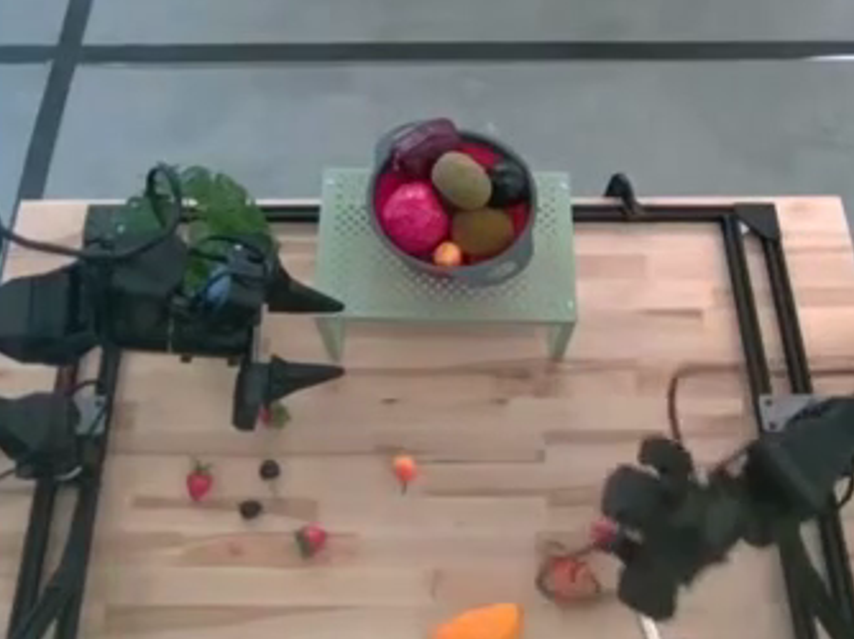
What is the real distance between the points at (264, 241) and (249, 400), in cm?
16.7
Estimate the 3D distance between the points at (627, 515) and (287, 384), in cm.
34.6
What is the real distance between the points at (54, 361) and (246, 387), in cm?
16.6
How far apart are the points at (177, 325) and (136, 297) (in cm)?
7.9
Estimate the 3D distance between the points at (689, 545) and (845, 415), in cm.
17.3
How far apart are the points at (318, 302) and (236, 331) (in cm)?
10.1
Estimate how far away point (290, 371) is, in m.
0.716
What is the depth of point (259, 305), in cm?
67.6
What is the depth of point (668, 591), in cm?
80.0
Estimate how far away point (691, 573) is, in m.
0.702
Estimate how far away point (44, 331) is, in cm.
66.5
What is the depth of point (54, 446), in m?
0.899
